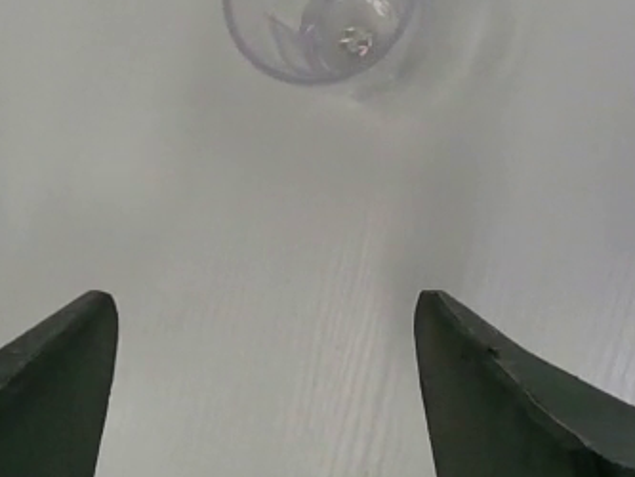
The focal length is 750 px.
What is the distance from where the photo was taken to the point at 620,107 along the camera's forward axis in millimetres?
277

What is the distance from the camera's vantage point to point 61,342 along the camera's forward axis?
4.37 inches

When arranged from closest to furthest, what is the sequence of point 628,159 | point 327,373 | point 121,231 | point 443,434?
point 443,434
point 628,159
point 327,373
point 121,231

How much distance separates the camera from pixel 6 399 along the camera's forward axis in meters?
0.090

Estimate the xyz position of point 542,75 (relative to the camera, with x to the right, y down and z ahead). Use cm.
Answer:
(8.5, -6.2, 28.3)

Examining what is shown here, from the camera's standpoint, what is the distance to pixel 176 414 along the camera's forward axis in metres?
0.319

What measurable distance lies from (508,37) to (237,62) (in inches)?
4.35

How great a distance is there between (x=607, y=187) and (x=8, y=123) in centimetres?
26.1

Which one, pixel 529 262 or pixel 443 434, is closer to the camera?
pixel 443 434

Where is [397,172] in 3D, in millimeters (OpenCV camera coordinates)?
(31, -26, 296)

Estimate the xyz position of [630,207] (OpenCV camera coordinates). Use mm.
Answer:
(113, -12, 276)

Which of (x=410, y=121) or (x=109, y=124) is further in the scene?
(x=109, y=124)

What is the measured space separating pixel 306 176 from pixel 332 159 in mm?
13

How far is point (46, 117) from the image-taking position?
33.5 centimetres

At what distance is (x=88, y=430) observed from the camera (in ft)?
0.416

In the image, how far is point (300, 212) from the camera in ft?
1.004

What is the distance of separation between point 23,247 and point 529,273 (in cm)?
22.1

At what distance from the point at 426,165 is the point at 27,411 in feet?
0.720

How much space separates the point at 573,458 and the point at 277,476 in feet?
0.815

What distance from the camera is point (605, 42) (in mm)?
278

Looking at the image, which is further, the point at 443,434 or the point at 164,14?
the point at 164,14

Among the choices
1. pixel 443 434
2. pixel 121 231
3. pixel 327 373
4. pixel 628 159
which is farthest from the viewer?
pixel 121 231

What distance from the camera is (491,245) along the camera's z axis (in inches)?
11.34
